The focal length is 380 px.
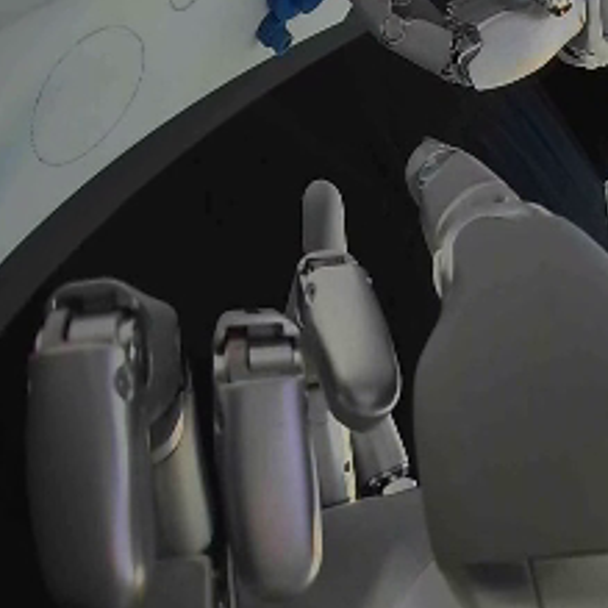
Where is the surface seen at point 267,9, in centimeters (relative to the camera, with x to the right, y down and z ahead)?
(-3.4, -16.0, 23.0)

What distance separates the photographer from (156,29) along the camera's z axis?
16.0 cm

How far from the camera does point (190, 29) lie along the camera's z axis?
18.3cm

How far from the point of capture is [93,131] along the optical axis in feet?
0.574

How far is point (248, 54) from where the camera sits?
0.851ft

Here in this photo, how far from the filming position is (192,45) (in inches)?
7.70

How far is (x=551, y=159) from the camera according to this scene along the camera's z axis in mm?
1711

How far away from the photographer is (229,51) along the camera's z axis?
232 millimetres

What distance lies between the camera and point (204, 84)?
9.45 inches

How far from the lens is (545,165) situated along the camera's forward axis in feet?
5.364
